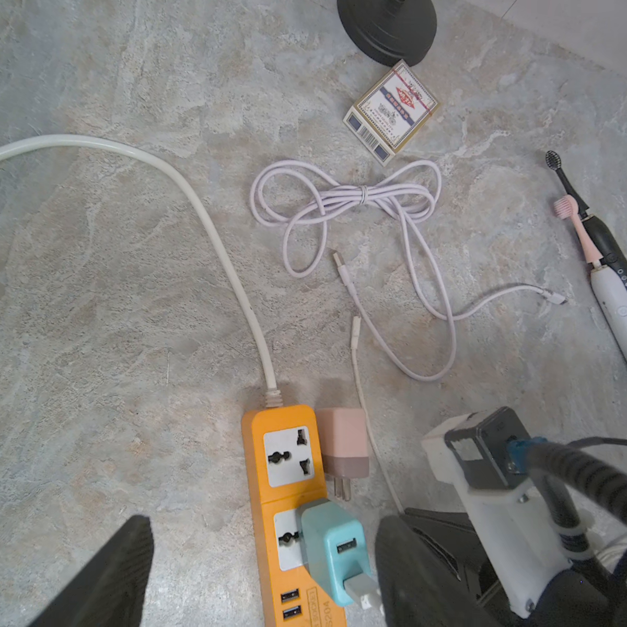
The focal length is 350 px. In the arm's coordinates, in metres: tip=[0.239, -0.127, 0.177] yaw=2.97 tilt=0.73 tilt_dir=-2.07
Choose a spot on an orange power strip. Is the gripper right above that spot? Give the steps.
Orange power strip: pixel (278, 432)
Where the gripper would land: (201, 456)
Gap right in the picture: about 0.048 m
Gap up in the picture: about 0.015 m
Picture right, in the arm's axes = (cos(yaw), sin(yaw)) = (cos(2.97), sin(2.97)) = (-0.985, 0.171)
Picture up, in the arm's axes = (-sin(yaw), cos(yaw)) = (-0.171, -0.985)
Move = gap right * picture right + gap up * picture up = 0.048 * (-0.985, 0.171) + 0.015 * (-0.171, -0.985) = (-0.050, -0.007) m
Goal = tip + move = (0.239, -0.127) + (-0.050, -0.007) = (0.189, -0.134) m
Distance to move = sqrt((-0.050)^2 + (-0.007)^2) = 0.050 m
Lined up (within 0.02 m)? 0.050 >= 0.02, so no
